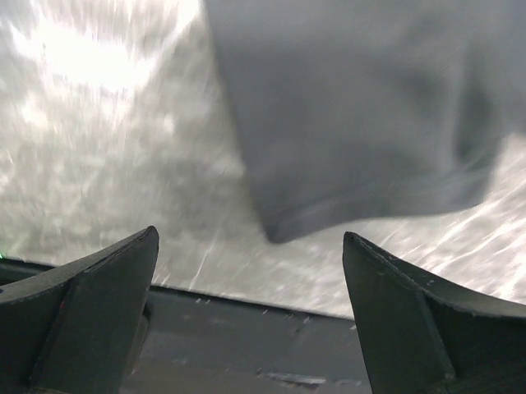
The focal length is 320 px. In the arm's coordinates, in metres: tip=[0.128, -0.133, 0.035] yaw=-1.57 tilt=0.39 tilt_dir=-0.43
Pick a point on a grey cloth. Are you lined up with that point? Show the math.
Grey cloth: at (373, 106)
Spot straight below the gripper: (241, 201)
Error right in the picture ≈ 0.066 m
Error up in the picture ≈ 0.051 m
Picture right, in the arm's axes = (cos(yaw), sin(yaw)) = (cos(-1.57), sin(-1.57)) = (0.001, -1.000)
Picture up, in the arm's axes = (-sin(yaw), cos(yaw)) = (1.000, 0.001)
Move = error right × picture right + error up × picture up = 0.066 × (0.001, -1.000) + 0.051 × (1.000, 0.001) = (0.051, -0.066) m
Target = tip + move = (0.128, -0.133) + (0.051, -0.066) = (0.179, -0.199) m
Distance to move = √(0.051² + (-0.066)²) = 0.083 m
Lined up (within 0.02 m)? 0.083 ≥ 0.02, so no
